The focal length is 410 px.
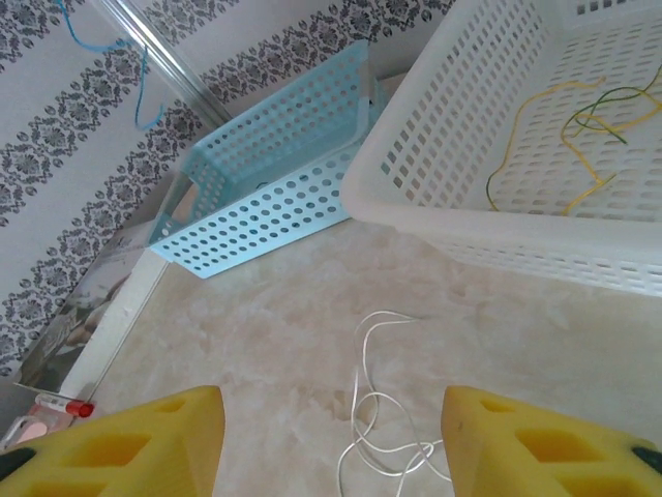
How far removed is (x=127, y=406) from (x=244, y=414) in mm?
184

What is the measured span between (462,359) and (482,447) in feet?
0.667

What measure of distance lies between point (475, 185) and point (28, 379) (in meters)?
0.599

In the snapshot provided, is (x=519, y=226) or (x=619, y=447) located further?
(x=519, y=226)

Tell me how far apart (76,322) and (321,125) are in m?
0.434

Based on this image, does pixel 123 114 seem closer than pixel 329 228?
No

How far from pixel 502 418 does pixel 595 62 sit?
1.258ft

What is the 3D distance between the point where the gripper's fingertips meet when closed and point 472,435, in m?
0.031

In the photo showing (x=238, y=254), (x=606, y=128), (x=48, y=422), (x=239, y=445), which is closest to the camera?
(x=606, y=128)

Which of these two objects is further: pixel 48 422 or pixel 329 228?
pixel 48 422

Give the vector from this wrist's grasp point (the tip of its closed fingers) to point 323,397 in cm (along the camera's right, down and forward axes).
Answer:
(-0.7, 7.3, 21.3)

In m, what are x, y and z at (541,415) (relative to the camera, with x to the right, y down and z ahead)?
(0.039, 0.030, 0.074)

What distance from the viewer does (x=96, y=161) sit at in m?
0.687

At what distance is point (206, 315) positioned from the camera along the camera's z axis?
462 millimetres

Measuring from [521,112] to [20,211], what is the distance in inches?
27.19

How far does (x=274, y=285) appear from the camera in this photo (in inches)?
16.73

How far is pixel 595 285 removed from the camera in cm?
23.9

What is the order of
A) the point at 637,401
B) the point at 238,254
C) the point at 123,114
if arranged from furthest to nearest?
the point at 123,114 → the point at 238,254 → the point at 637,401

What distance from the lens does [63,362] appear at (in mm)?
503

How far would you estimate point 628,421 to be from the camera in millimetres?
197

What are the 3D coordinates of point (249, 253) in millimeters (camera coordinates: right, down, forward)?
(-92, 0, 463)

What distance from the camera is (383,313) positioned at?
1.058ft

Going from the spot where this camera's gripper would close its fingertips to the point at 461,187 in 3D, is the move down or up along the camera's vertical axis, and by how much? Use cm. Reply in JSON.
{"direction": "up", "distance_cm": 8.6}

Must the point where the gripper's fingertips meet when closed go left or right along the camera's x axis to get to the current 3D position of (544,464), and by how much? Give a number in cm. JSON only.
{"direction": "right", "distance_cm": 3.1}

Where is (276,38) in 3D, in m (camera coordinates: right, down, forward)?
(-0.086, -0.335, 0.634)

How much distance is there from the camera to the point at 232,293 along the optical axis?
45.9 cm

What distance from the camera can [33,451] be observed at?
6.3cm
